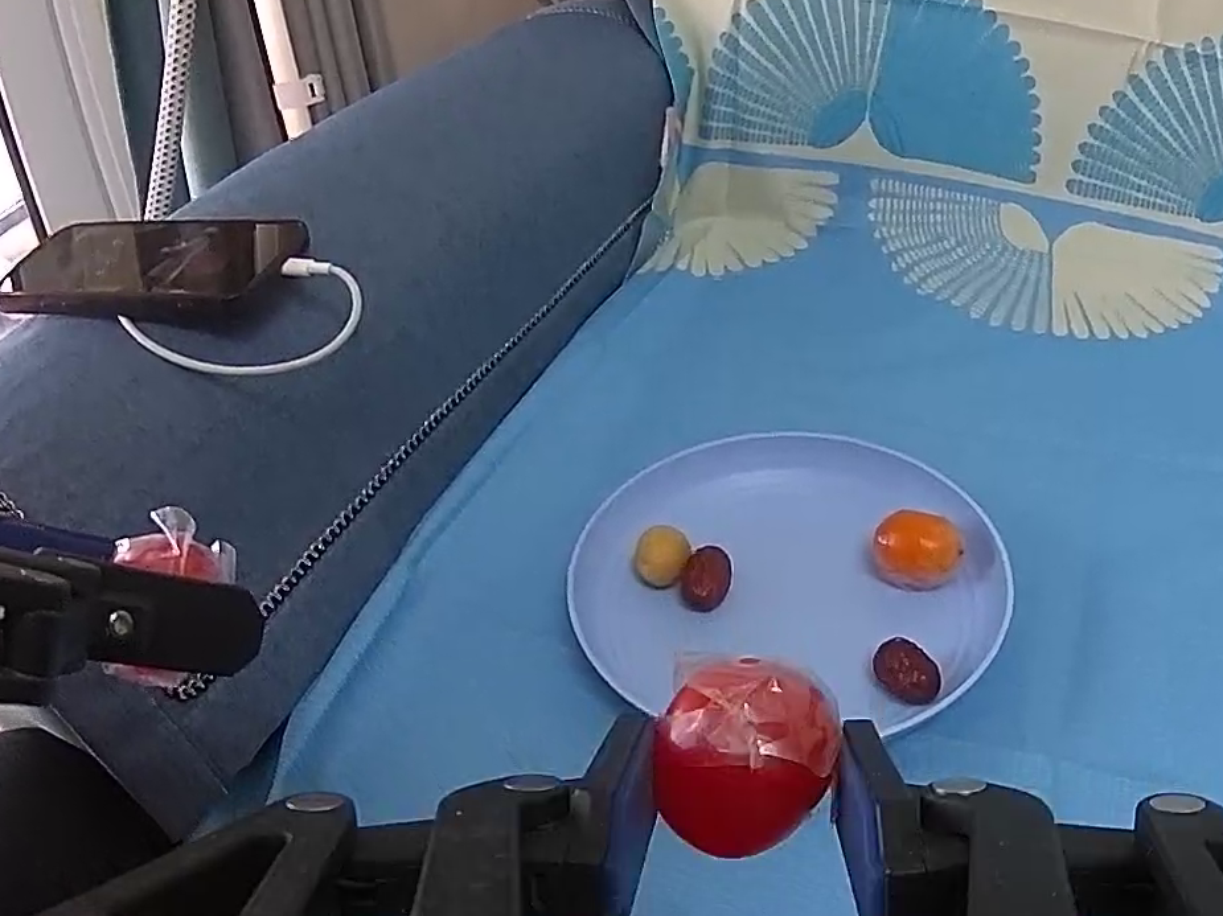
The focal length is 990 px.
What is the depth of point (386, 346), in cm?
46.5
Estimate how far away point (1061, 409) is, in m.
0.565
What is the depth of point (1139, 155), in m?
0.672
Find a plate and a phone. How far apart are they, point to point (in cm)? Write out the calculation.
Plate: at (796, 509), depth: about 49.8 cm
Phone: at (150, 270), depth: about 39.0 cm
Offset across the image: about 32.2 cm
Depth offset = 49.8 - 39.0 = 10.8 cm
Straight-line distance = sqrt(offset across the image^2 + depth offset^2) = sqrt(32.2^2 + 10.8^2) = 34.0 cm
